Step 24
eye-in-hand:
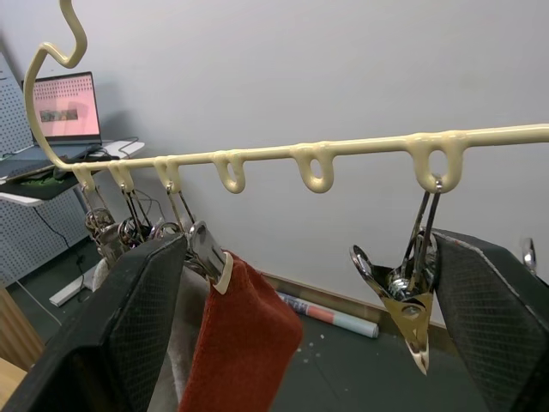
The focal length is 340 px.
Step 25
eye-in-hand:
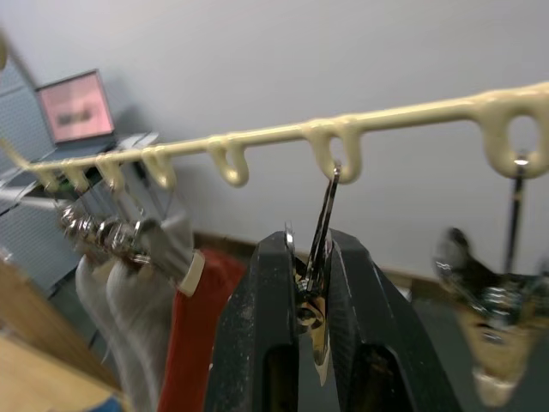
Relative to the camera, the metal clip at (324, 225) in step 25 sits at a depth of four inches.
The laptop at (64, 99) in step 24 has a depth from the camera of forty-four inches.
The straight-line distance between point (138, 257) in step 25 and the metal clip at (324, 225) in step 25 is four inches.
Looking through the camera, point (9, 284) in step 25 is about sixteen inches away.
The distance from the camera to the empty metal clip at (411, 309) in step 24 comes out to four inches.
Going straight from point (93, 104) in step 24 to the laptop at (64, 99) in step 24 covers five inches.
